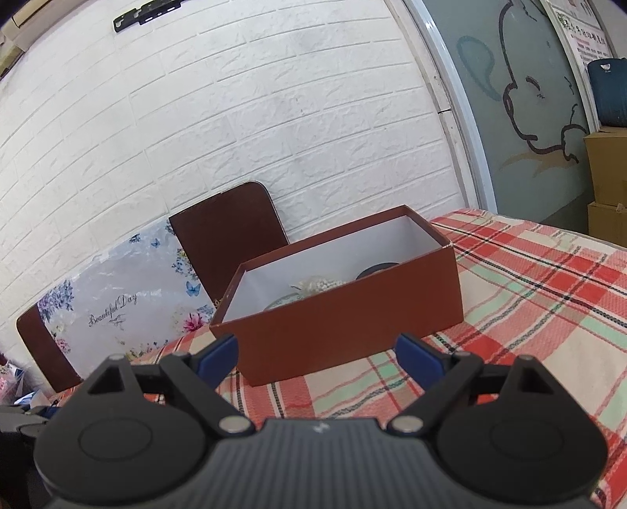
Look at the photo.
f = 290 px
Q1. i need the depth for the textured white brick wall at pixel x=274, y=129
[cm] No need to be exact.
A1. 55 cm.

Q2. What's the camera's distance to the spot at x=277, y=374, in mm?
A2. 334 mm.

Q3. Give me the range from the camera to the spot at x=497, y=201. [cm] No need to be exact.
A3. 70 cm.

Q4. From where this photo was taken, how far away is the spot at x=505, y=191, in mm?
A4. 696 mm.

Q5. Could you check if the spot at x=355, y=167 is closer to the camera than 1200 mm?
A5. Yes.

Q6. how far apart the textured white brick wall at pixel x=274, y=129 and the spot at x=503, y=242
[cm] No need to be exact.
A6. 48 cm.

